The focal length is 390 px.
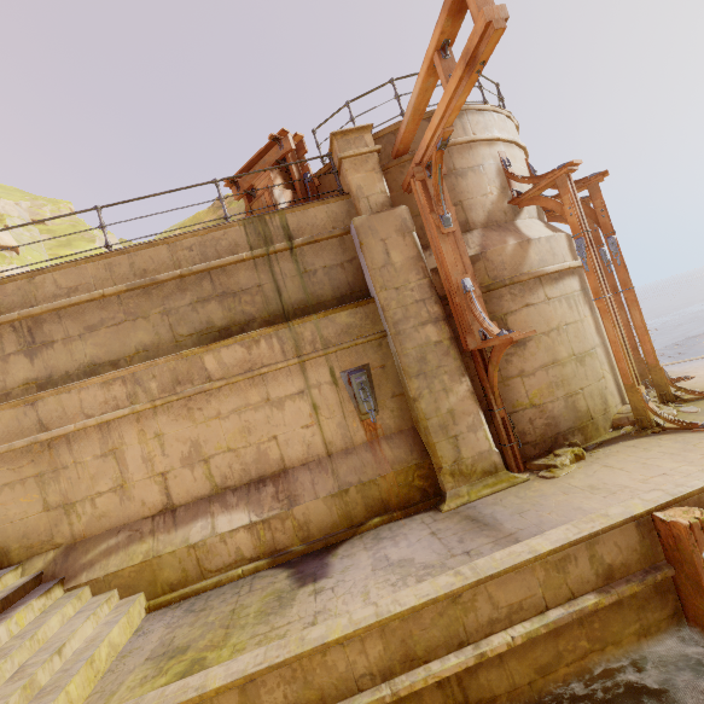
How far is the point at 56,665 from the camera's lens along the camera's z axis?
4.43 m

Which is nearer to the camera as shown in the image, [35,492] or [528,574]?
[528,574]

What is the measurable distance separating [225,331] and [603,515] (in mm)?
6329

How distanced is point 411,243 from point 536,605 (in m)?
5.76

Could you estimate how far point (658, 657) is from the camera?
4.30 m

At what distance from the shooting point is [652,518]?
438cm

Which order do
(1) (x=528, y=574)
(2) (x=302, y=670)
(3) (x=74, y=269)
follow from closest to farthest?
1. (2) (x=302, y=670)
2. (1) (x=528, y=574)
3. (3) (x=74, y=269)

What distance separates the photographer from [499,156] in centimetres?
806

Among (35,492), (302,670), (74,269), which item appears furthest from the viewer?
(74,269)

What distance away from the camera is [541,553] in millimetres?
4217

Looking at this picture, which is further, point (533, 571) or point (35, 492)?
point (35, 492)

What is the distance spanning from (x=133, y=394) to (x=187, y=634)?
3742 mm

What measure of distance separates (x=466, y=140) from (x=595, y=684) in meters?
8.71

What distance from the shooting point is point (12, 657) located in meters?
4.34

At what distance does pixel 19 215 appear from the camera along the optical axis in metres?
24.7

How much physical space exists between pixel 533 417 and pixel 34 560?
872cm

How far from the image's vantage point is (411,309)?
6942 mm

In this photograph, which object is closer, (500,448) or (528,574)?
(528,574)

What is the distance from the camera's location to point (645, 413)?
677cm

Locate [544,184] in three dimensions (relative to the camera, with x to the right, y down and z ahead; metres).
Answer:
(3.62, -3.16, 7.32)

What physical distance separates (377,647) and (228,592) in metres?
2.76

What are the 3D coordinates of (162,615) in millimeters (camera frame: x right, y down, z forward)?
(-2798, 3894, 5643)

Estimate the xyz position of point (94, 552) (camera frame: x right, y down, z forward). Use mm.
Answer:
(-4116, 3217, 6161)
